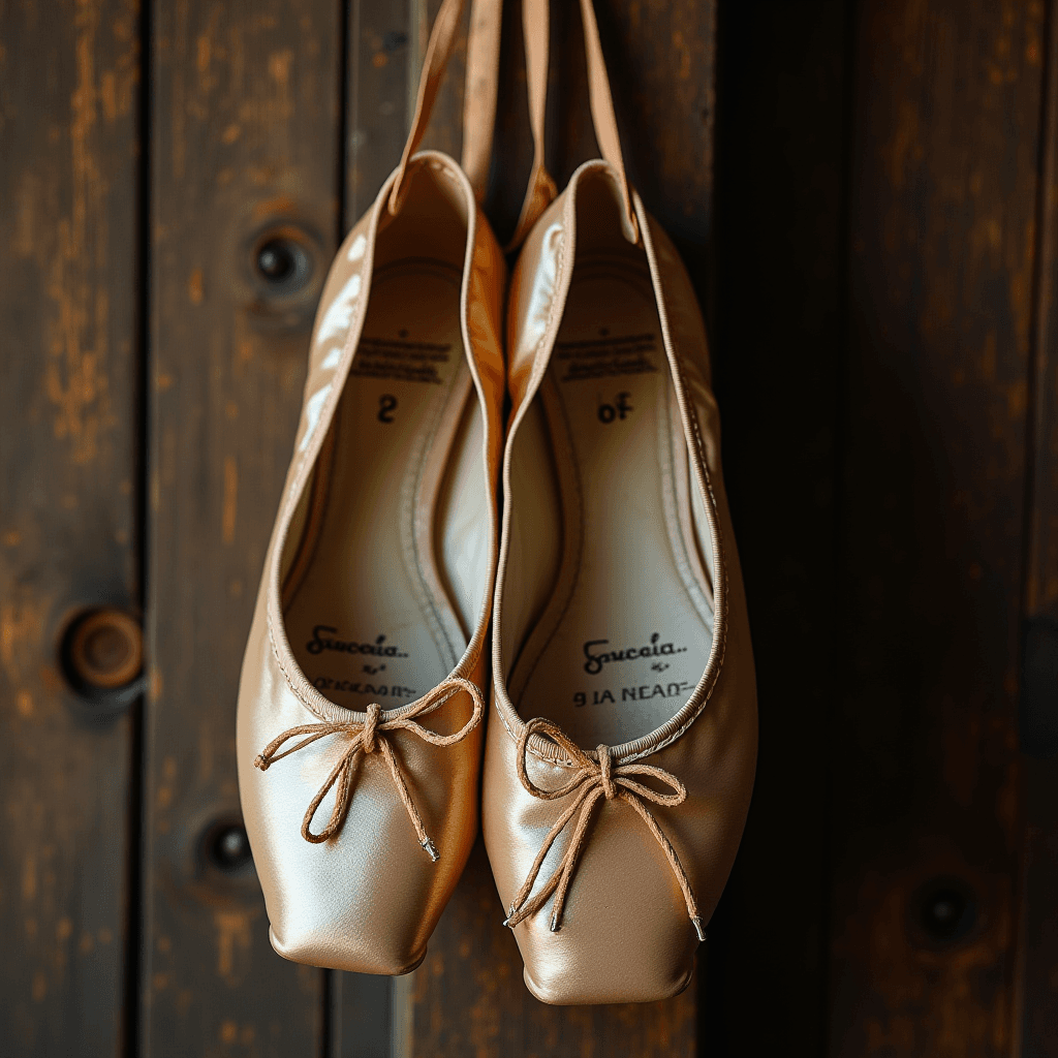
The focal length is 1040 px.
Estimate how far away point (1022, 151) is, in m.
0.34
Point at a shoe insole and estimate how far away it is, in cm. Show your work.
Position in the image: (617, 527)
Edges: (617, 265), (617, 743)
Size in the image = 743 − 265 = 478 px
Physical size ≈ 14.5 cm
Distance from the camera = focal length × physical size / size in the image = 1040 × 14.5 / 478 = 31.5 cm
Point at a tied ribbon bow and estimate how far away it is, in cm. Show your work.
Position in the image: (372, 744)
Edges: (262, 769), (483, 702)
Size in the image = √((483 − 262)² + (769 − 702)²) = 231 px
Physical size ≈ 5.8 cm
Distance from the camera = focal length × physical size / size in the image = 1040 × 5.8 / 231 = 26.1 cm
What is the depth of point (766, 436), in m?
0.35
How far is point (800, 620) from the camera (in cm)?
35.2
